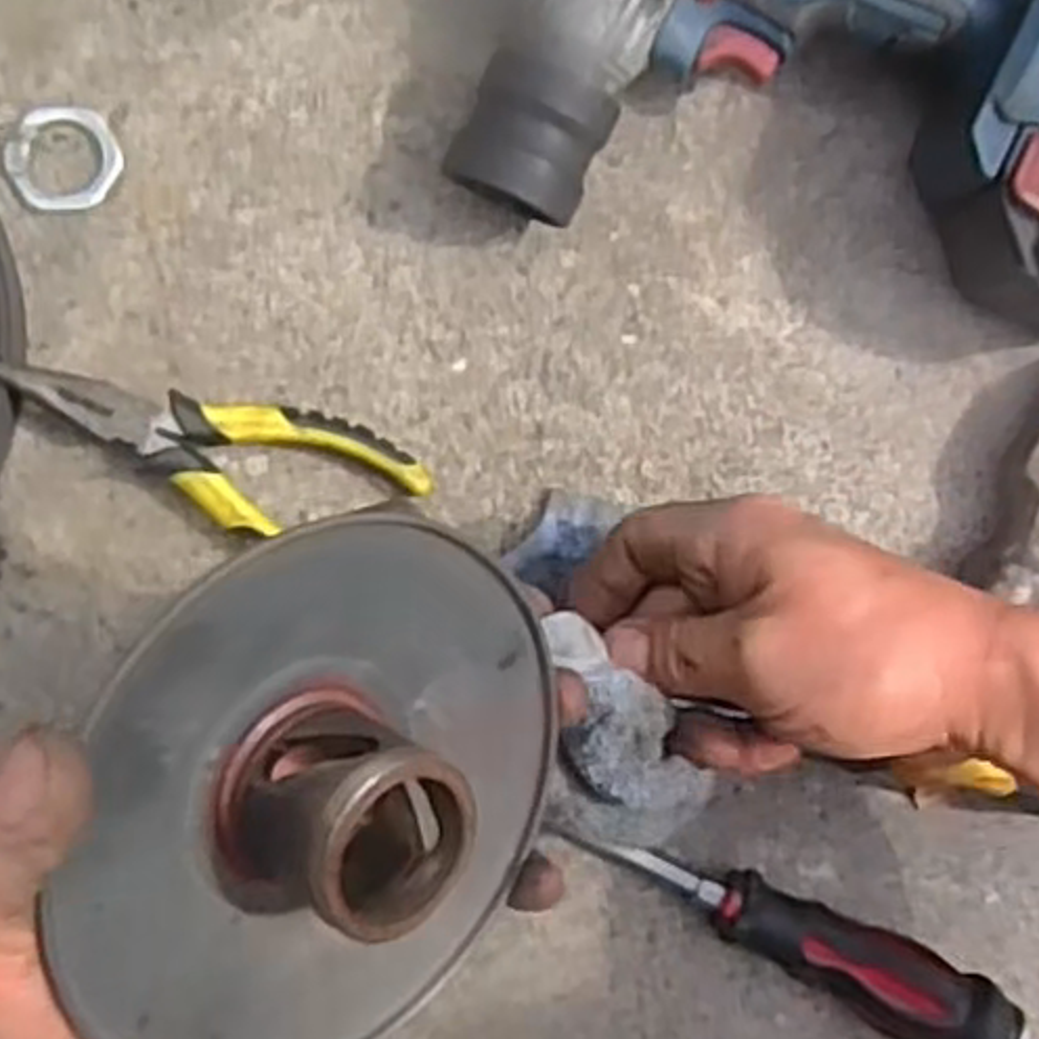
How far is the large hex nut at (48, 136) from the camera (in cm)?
49.0
